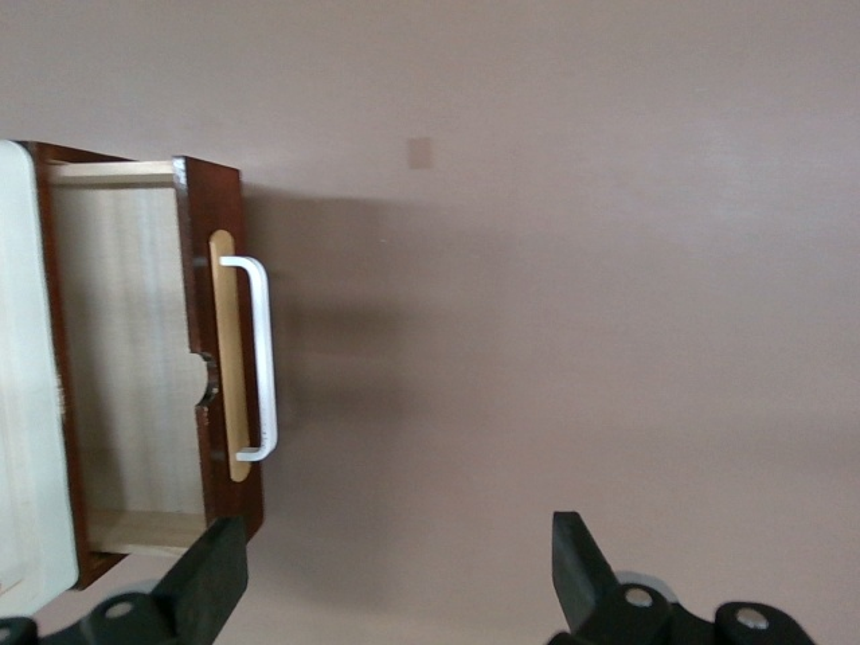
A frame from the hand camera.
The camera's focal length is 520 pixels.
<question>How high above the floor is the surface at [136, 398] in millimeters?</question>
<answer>136</answer>
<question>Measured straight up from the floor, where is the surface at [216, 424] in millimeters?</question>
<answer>168</answer>
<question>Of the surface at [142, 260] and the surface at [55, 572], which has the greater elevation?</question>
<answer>surface at [55, 572]</answer>
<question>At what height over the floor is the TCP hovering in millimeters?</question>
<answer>373</answer>
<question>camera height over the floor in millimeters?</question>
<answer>518</answer>
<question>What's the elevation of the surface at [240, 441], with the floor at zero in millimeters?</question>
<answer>145</answer>
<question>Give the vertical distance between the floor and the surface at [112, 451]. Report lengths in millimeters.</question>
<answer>147</answer>
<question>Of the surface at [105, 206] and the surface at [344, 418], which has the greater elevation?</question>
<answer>surface at [105, 206]</answer>
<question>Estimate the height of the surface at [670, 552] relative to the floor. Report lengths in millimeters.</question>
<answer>0</answer>
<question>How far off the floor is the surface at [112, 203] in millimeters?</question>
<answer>139</answer>
